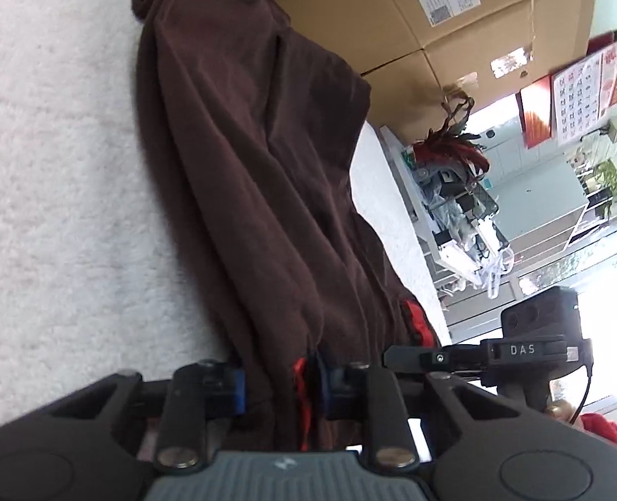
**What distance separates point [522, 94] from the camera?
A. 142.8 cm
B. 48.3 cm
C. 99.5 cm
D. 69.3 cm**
D

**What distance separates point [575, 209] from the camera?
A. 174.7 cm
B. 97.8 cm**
B

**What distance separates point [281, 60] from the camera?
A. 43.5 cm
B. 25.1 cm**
B

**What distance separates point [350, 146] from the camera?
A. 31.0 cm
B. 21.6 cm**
A

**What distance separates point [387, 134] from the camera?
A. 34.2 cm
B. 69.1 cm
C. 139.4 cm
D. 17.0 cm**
B

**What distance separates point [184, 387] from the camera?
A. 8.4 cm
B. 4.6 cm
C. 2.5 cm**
A

